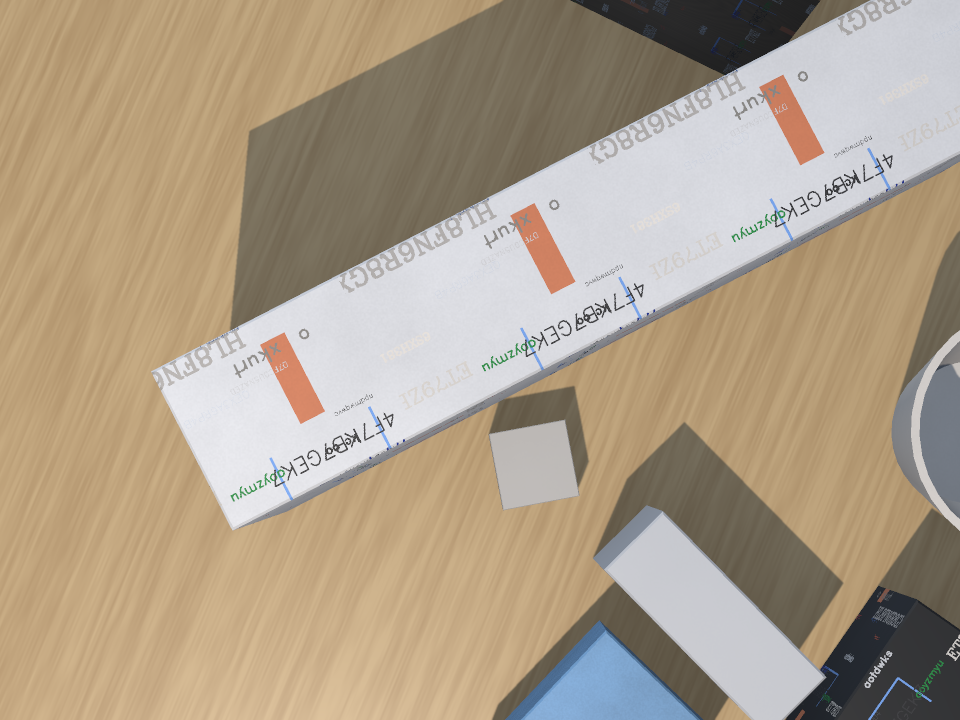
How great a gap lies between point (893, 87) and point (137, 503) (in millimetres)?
347

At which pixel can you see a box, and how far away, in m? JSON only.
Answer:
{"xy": [709, 616], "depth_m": 0.732}

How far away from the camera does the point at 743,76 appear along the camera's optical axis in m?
0.630

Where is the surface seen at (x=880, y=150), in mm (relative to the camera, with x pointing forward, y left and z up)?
(629, -124, 65)

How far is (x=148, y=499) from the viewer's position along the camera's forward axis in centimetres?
80.7

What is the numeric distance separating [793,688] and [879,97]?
0.224 metres

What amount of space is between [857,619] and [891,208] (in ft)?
0.536

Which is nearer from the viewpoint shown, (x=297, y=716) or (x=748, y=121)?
(x=748, y=121)

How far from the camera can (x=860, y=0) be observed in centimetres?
81.6

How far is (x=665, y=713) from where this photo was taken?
0.760 m

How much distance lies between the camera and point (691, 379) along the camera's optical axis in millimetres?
809

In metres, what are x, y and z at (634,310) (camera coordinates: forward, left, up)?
(0.627, -0.047, 0.015)

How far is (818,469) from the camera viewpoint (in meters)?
0.808

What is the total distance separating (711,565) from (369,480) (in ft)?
0.490

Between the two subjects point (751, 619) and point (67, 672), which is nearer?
point (751, 619)

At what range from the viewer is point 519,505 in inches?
30.61

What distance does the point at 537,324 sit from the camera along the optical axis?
0.627 metres

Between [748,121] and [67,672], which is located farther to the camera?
[67,672]
